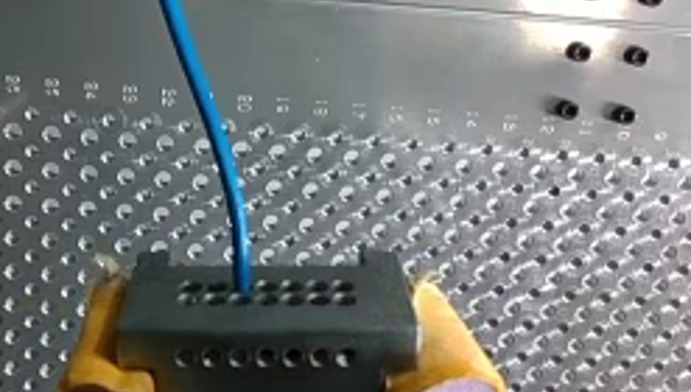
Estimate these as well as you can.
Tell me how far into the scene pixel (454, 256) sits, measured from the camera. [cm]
47.6cm.
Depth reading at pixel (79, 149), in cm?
43.3cm.
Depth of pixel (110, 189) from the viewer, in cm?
44.5cm.
